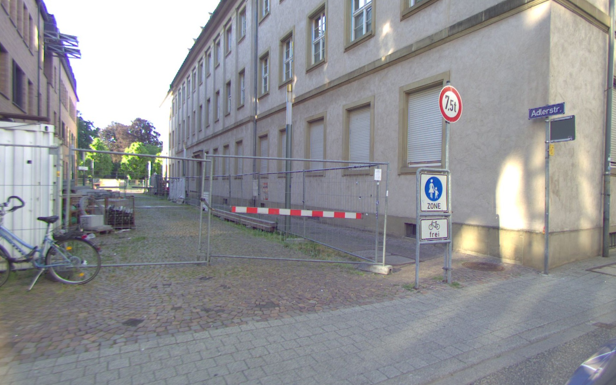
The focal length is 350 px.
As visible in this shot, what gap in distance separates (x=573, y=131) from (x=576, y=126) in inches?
3.8

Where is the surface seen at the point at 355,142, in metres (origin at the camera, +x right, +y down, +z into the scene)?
(1.63, -1.67, 12.02)

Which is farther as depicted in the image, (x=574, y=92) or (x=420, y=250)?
(x=420, y=250)

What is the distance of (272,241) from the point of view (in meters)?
9.19

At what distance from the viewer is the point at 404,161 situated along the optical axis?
385 inches

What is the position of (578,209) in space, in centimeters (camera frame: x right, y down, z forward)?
(560, 34, 721)

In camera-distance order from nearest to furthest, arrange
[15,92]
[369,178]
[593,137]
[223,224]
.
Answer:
[593,137] → [369,178] → [223,224] → [15,92]

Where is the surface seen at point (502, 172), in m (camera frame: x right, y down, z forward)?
(4.08, -0.40, 7.31)

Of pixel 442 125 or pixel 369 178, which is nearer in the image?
pixel 442 125

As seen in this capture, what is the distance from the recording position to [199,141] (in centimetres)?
3081

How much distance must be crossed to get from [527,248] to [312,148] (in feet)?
30.5

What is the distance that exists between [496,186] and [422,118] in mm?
2858

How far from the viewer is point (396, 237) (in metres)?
9.93

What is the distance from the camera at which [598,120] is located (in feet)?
24.7

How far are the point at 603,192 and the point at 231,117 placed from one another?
19.5 metres

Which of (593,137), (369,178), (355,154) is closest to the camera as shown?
(593,137)

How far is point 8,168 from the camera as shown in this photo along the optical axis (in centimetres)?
558

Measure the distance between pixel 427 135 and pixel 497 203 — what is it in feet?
8.68

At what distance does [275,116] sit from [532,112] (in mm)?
12662

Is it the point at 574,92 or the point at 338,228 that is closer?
the point at 574,92

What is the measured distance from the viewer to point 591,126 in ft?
24.2

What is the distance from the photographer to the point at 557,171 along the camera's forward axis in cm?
667

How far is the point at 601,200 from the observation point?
7694 mm
